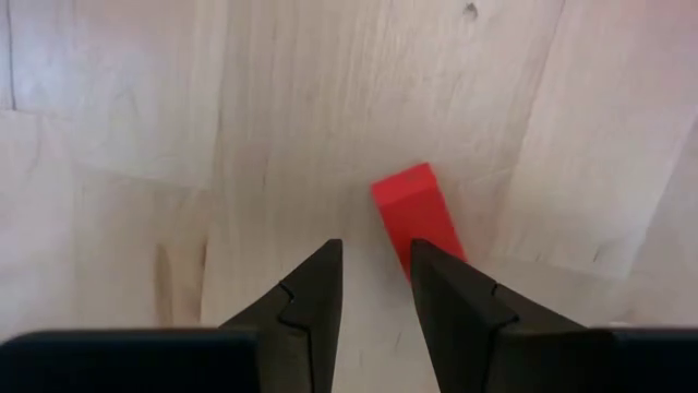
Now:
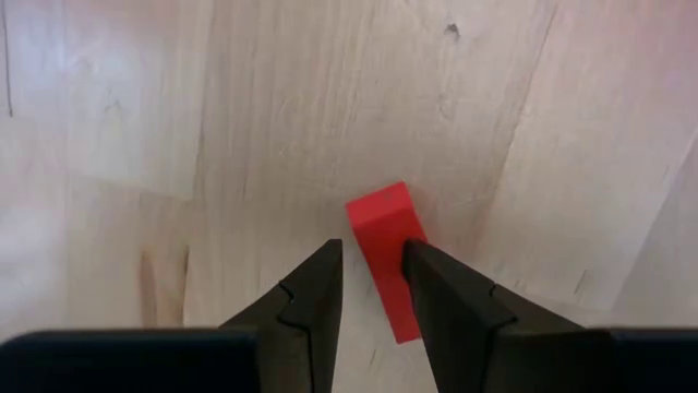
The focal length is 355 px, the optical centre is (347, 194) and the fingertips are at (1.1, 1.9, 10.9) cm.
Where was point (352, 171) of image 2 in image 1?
[376, 152]
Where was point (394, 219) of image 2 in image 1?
[418, 200]
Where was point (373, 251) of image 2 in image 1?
[398, 232]
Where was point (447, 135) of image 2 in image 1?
[467, 113]
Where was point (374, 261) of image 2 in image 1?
[399, 242]
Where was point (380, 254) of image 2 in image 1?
[404, 235]
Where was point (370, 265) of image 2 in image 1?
[395, 246]
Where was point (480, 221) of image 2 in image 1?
[500, 196]
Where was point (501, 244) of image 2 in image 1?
[521, 220]
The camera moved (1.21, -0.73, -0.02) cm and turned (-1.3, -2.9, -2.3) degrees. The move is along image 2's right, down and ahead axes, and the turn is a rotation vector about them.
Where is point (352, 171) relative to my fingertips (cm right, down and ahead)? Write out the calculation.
Match in image 1: (376, 152)
Lens distortion: small
With the camera's turn undone = (376, 152) rotated by (1.3, 2.9, 2.3) degrees = (396, 145)
Parallax in x = 396 - 352 = 44 px
Pixels from centre = 396 - 347 = 49 px
Depth = (focal length * move right - pixels from centre * move ahead) / parallax = (355 * 1.21 - 49 * (-0.02)) / 44 = (429.55 - (-0.98)) / 44 = 430.53 / 44 = 9.8 cm
Right of the camera = (x - centre x) * depth / focal length = (352 - 347) * 9.8 / 355 = 0.1 cm
Down from the camera = (y - centre y) * depth / focal length = (171 - 194) * 9.8 / 355 = -0.6 cm
Offset = (right, down, depth) - fingertips = (0.1, -0.6, 9.8) - (1.1, 1.9, 10.9) = (-1.0, -2.5, -1.1) cm
Between the fingers? no
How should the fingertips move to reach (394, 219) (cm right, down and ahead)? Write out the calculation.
Match in image 1: (418, 200)
Lens distortion: small
With the camera's turn undone = (418, 200) rotated by (1.3, 2.9, 2.3) degrees = (437, 195)
Parallax in x = 437 - 394 = 43 px
Pixels from centre = 437 - 347 = 90 px
Depth = (focal length * move right - pixels from centre * move ahead) / parallax = (355 * 1.21 - 90 * (-0.02)) / 43 = (429.55 - (-1.8)) / 43 = 431.35 / 43 = 10.0 cm
Right of the camera = (x - centre x) * depth / focal length = (394 - 347) * 10.0 / 355 = 1.3 cm
Down from the camera = (y - centre y) * depth / focal length = (219 - 194) * 10.0 / 355 = 0.7 cm
Offset = (right, down, depth) - fingertips = (1.3, 0.7, 10.0) - (1.1, 1.9, 10.9) = (0.2, -1.2, -0.9) cm
Between the fingers? maybe
